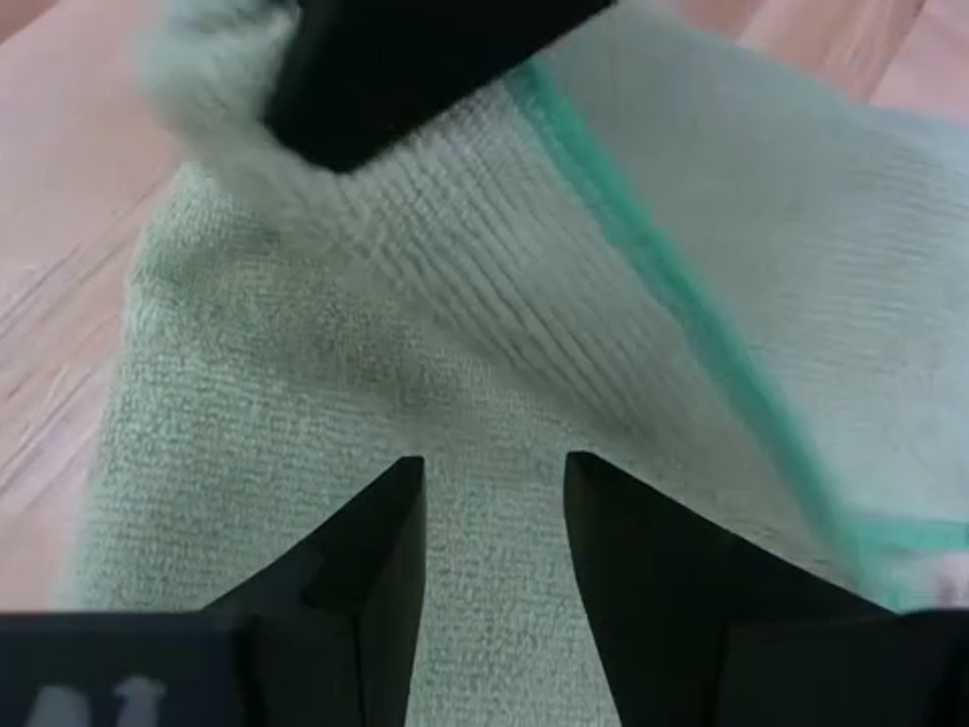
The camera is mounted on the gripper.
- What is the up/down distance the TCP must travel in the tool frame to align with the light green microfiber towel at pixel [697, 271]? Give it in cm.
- 2.3 centimetres up
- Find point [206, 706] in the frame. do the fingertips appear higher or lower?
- Higher
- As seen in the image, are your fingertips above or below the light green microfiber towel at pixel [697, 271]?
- Below
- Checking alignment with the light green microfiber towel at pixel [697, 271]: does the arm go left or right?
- Right
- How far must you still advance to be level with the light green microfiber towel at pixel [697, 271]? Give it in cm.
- 6.7 centimetres
